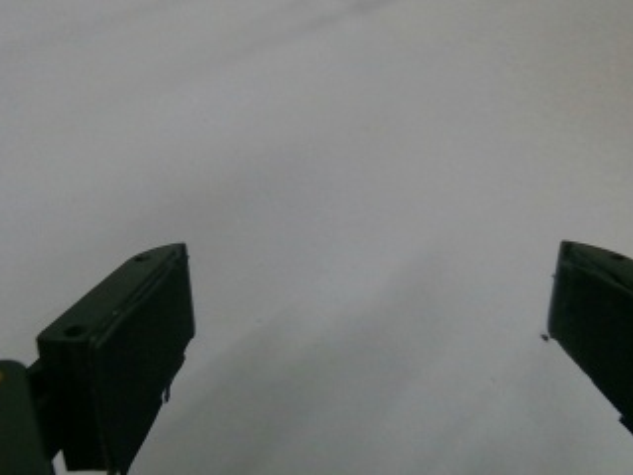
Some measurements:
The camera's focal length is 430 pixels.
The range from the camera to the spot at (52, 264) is 14.3 centimeters.
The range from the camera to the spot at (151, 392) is 7.7 centimeters.
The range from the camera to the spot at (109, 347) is 6.5 centimeters.
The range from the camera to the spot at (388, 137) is 18.3 centimeters.
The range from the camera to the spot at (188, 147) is 17.6 centimeters.
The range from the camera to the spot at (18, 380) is 6.1 centimeters.
